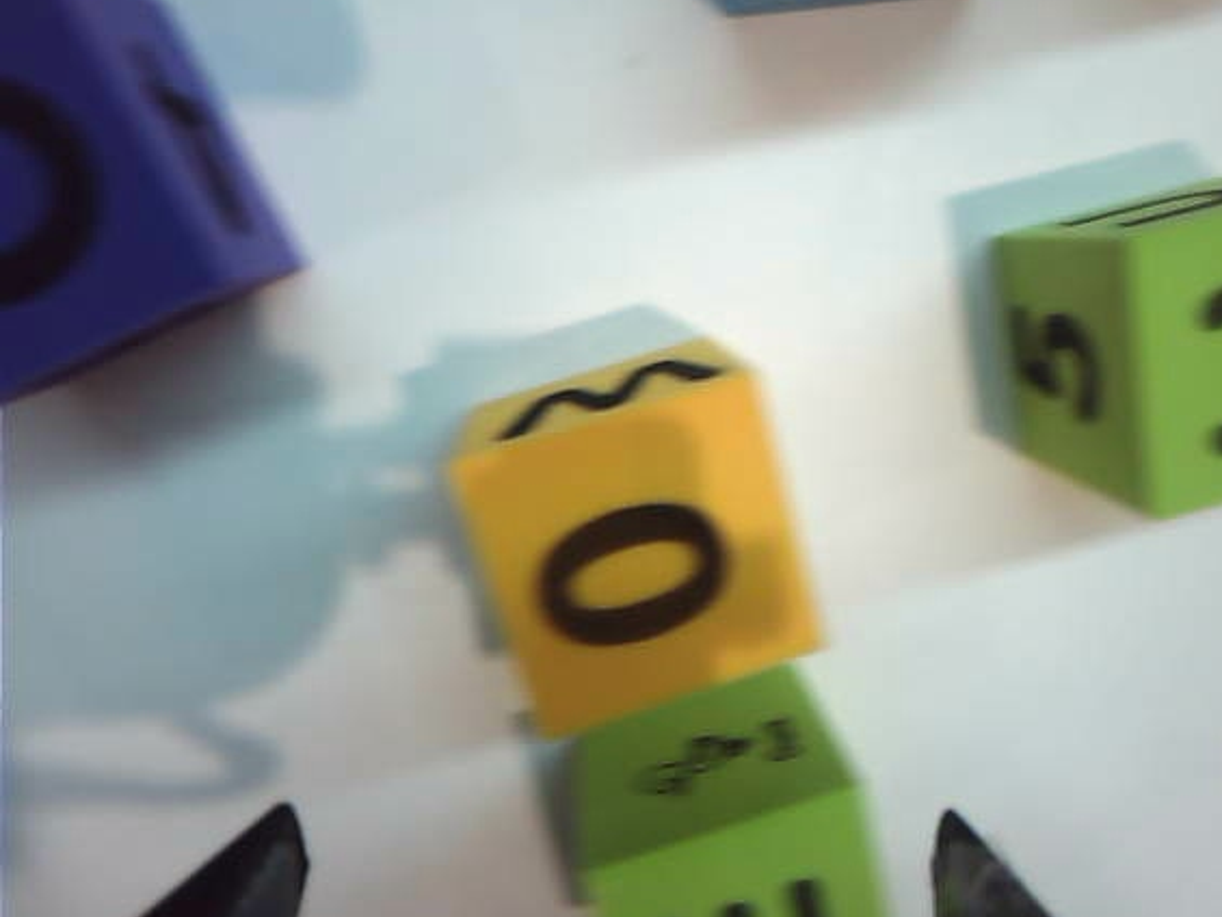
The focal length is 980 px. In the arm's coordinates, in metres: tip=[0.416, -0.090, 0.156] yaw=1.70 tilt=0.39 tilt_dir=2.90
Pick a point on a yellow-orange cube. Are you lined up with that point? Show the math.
Yellow-orange cube: at (636, 550)
Spot straight below the gripper: (594, 628)
Gap right in the picture: about 0.006 m
Gap up in the picture: about 0.013 m
Picture right, in the arm's axes = (cos(yaw), sin(yaw)) = (cos(1.70), sin(1.70)) = (-0.129, 0.992)
Picture up, in the arm's axes = (-sin(yaw), cos(yaw)) = (-0.992, -0.129)
Move = gap right * picture right + gap up * picture up = 0.006 * (-0.129, 0.992) + 0.013 * (-0.992, -0.129) = (-0.014, 0.004) m
Goal = tip + move = (0.416, -0.090) + (-0.014, 0.004) = (0.402, -0.086) m
Length of the move = sqrt((-0.014)^2 + 0.004^2) = 0.015 m
Lined up (within 0.02 m)? 0.015 < 0.02, so yes
